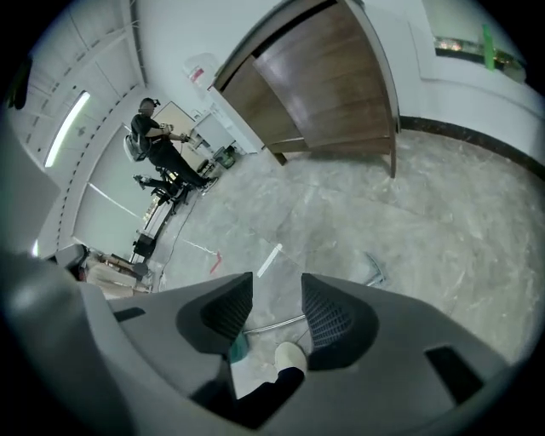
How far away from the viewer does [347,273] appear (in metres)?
0.41

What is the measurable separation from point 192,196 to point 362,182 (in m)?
2.82

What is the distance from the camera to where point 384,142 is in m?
0.36

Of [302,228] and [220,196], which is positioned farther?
[220,196]

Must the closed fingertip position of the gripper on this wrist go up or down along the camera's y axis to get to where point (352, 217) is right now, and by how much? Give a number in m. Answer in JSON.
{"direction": "up", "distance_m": 0.037}

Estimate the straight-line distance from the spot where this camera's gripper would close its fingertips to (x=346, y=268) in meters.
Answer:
0.44

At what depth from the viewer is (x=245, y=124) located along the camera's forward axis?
4.028 ft

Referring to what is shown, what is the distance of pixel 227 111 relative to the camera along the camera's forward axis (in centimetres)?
107.0

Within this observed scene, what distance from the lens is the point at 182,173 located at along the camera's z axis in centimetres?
156.1

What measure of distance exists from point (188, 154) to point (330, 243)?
11.304 ft

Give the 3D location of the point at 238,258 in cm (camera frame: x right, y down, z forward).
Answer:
(-22.7, 27.6, 75.0)

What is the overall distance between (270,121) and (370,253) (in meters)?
0.81

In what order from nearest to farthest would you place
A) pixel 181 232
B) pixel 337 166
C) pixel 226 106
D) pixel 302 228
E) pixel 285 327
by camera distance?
1. pixel 285 327
2. pixel 302 228
3. pixel 337 166
4. pixel 226 106
5. pixel 181 232

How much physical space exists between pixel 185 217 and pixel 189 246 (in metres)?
0.94

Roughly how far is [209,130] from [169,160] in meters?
0.71

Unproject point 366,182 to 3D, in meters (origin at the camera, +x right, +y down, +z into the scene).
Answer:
(0.446, -0.152, 0.537)

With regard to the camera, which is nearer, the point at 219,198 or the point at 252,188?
the point at 252,188

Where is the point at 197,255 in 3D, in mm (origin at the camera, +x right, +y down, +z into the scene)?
(-719, 391, 1051)

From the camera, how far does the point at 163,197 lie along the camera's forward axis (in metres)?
2.48

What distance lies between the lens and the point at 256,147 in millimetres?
1419

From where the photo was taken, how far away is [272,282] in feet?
1.80

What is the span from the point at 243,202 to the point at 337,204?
2.392ft

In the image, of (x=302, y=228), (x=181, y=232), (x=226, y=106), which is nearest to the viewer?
(x=302, y=228)

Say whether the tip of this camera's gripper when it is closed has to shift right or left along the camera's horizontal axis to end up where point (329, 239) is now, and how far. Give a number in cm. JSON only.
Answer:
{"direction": "right", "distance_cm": 23.7}

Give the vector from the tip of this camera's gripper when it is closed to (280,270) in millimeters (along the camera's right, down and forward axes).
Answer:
(34, 208, 454)

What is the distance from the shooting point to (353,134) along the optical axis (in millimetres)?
413
